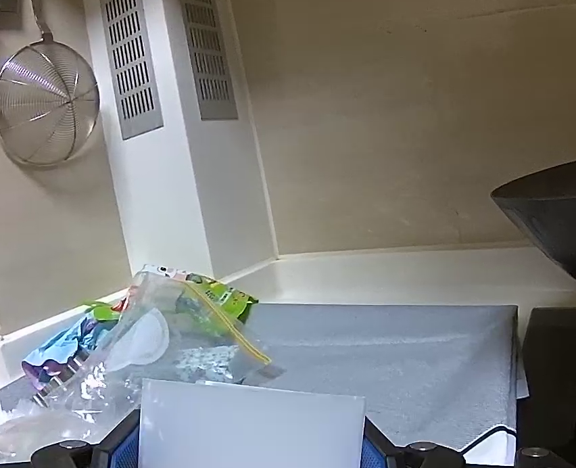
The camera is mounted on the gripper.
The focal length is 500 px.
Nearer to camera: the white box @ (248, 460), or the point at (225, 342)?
white box @ (248, 460)
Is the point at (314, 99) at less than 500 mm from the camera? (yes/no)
no
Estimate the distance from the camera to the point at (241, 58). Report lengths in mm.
724
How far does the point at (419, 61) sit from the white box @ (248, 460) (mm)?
586
